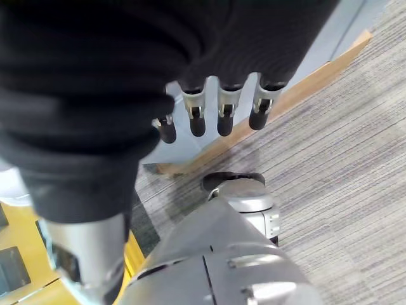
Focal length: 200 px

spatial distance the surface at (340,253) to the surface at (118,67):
26.3 in
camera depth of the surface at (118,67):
2.1 in
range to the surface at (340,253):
20.6 in
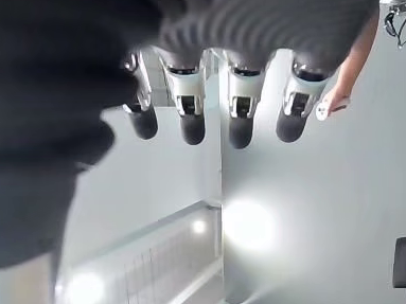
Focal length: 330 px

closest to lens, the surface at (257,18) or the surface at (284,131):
the surface at (257,18)
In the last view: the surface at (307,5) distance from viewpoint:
3.1 in
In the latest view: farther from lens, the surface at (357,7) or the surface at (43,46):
the surface at (357,7)
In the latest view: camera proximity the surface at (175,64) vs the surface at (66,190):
the surface at (66,190)
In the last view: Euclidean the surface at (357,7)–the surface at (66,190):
3.0 in
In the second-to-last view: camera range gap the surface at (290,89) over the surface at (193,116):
9.1 in
